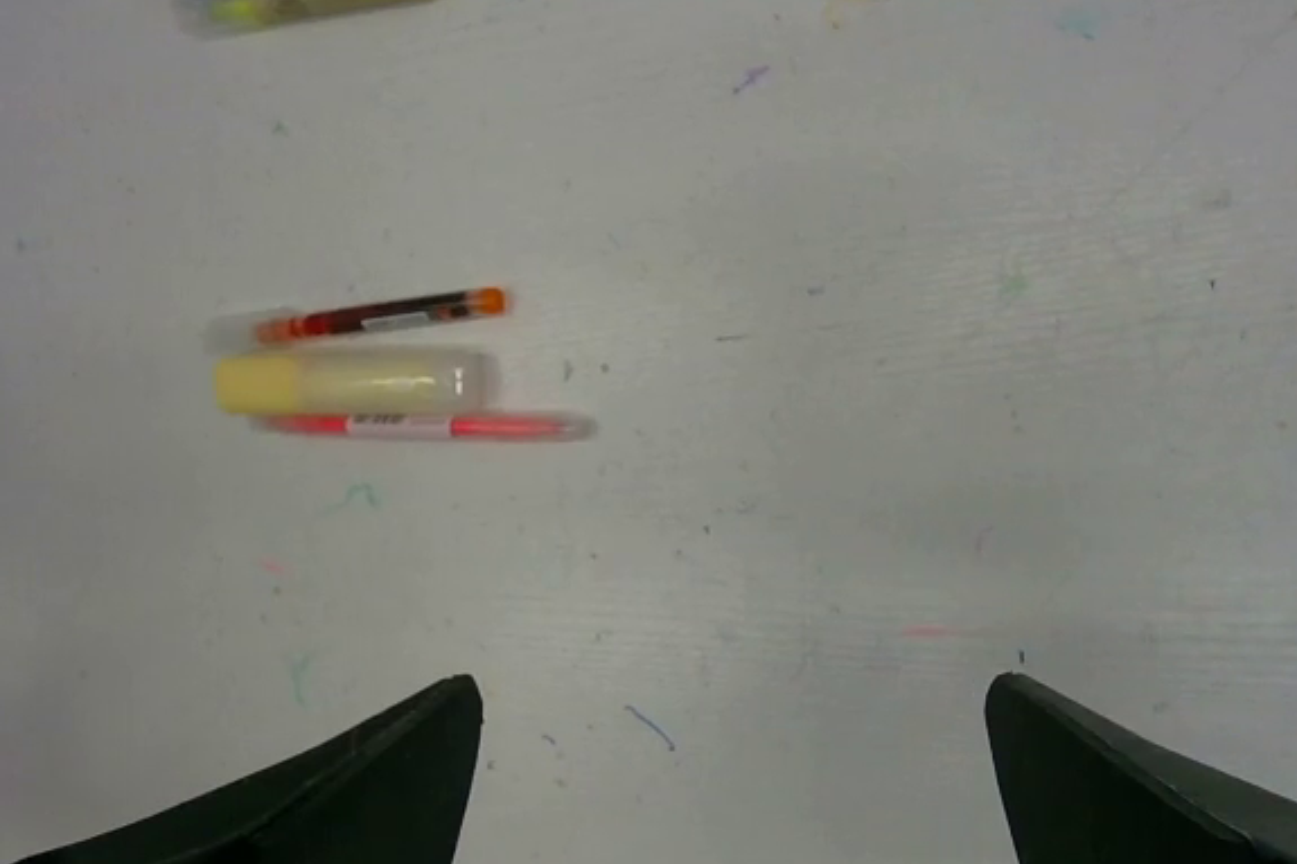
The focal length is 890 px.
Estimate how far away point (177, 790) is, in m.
0.416
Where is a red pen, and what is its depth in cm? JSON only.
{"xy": [402, 427], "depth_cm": 33.9}
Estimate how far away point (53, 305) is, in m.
0.400
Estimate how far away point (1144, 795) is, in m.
0.094
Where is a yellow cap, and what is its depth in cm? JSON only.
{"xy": [253, 382], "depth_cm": 34.7}
